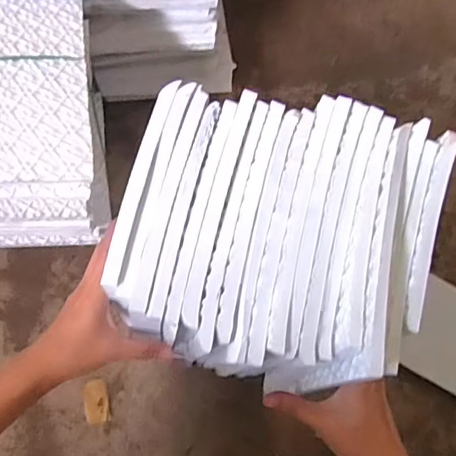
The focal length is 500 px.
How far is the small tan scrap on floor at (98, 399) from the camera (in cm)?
58.0
